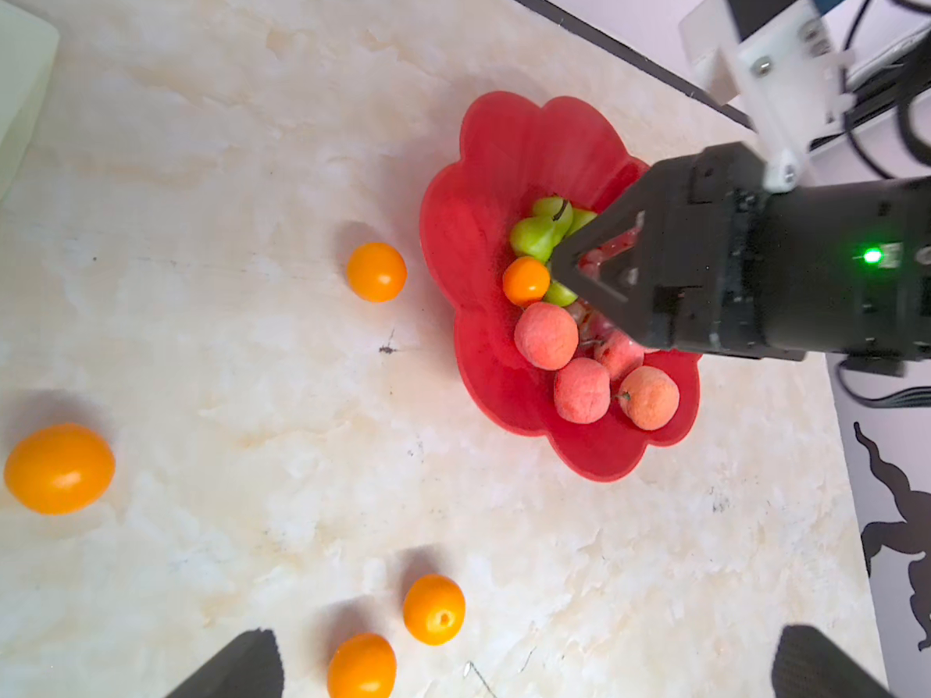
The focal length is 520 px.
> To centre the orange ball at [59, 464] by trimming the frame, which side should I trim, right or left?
Right.
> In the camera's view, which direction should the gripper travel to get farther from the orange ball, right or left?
Right.
